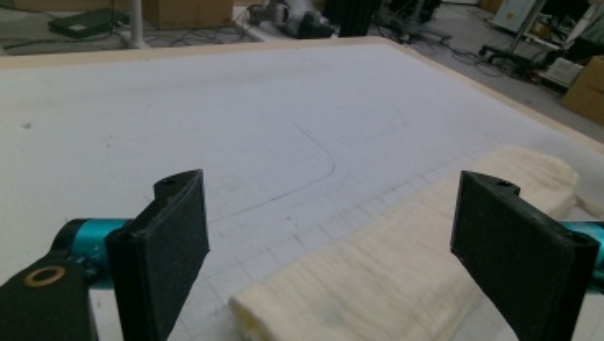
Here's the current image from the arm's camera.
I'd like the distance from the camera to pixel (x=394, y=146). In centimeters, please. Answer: Looks like 32.9 cm.
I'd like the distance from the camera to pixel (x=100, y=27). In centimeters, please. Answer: Looks like 192.0 cm.
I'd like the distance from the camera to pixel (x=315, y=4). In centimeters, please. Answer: Looks like 311.9 cm.
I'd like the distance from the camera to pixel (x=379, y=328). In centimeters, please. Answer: Looks like 15.7 cm.
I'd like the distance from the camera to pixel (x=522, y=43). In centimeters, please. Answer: Looks like 365.3 cm.
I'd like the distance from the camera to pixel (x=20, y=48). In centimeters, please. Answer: Looks like 163.8 cm.
